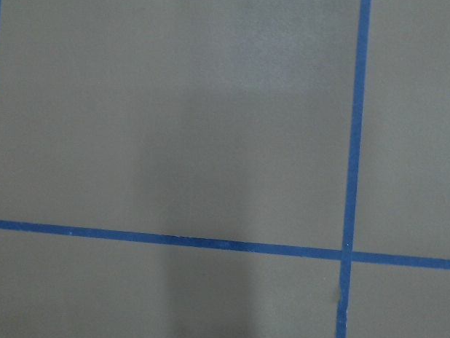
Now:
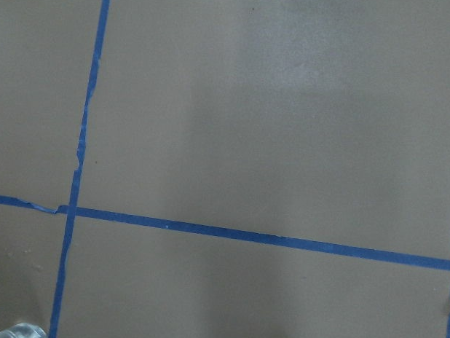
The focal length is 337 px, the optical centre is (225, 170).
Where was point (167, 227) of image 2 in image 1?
[70, 234]
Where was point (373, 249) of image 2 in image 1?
[266, 243]
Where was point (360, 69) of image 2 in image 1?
[248, 67]
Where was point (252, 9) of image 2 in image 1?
[141, 8]
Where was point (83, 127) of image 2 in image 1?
out of view
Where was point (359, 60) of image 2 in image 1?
[247, 57]
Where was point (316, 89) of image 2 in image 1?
[207, 89]
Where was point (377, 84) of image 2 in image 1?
[265, 82]
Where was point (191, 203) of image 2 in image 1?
[93, 209]
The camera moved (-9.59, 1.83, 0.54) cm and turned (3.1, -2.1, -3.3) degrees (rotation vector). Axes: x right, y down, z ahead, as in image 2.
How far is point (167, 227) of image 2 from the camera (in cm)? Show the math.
Match in image 1: (70, 234)
Lens distortion: small
With the camera's turn undone = (70, 234) rotated by (-3.1, 2.1, 3.3) degrees = (79, 243)
Parallax in x = 79 - 167 = -88 px
Pixels from centre = 79 - 225 = -146 px
Depth = (focal length × move right - pixels from centre × move ahead) / parallax = (337 × (-9.59) - (-146) × 0.54) / (-88) = (-3231.83 - (-78.84)) / (-88) = -3152.99 / (-88) = 35.8 cm
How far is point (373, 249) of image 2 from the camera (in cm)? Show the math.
Match in image 1: (266, 243)
Lens distortion: small
With the camera's turn undone = (266, 243) rotated by (-3.1, 2.1, 3.3) degrees = (274, 265)
Parallax in x = 274 - 373 = -99 px
Pixels from centre = 274 - 225 = 49 px
Depth = (focal length × move right - pixels from centre × move ahead) / parallax = (337 × (-9.59) - 49 × 0.54) / (-99) = (-3231.83 - 26.46) / (-99) = -3258.29 / (-99) = 32.9 cm
